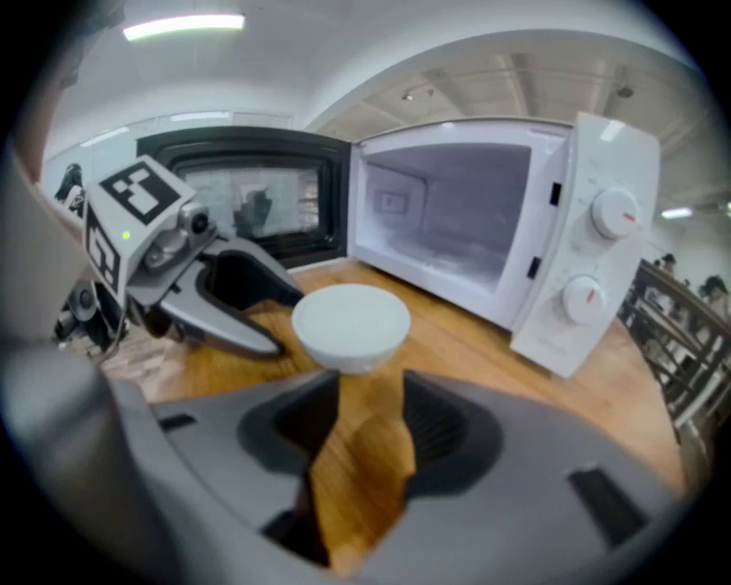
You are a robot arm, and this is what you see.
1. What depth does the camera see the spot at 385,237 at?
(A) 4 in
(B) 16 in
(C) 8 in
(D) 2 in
B
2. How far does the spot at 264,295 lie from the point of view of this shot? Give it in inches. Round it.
7 in.
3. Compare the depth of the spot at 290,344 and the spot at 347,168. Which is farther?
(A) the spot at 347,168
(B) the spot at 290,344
A
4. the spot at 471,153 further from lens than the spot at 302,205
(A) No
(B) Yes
A
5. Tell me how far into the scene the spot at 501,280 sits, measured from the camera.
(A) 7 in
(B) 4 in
A
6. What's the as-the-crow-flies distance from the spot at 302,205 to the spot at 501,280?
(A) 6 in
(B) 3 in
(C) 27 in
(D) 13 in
D
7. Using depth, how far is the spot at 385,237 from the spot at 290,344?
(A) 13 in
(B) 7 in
A
